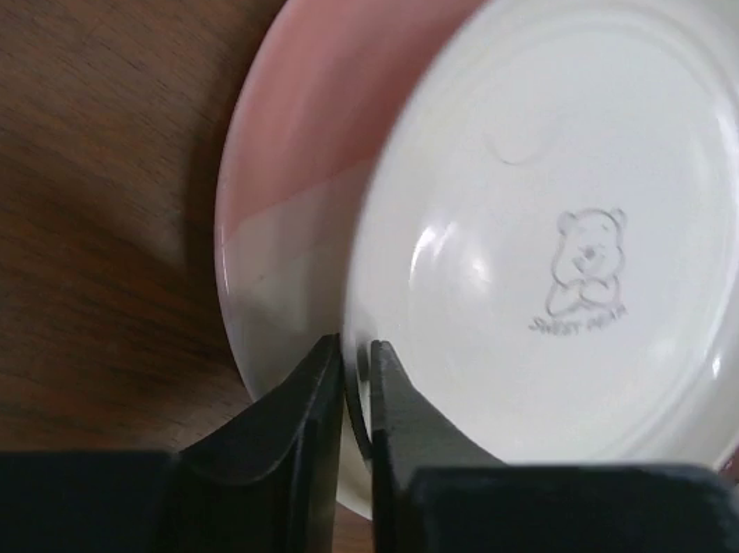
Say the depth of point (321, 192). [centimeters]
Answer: 15 cm
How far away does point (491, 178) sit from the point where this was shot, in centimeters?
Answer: 16 cm
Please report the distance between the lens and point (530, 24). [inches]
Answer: 6 in
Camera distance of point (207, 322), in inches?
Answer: 6 in
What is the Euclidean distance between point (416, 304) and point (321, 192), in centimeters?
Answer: 4 cm
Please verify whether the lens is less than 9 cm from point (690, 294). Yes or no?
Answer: no
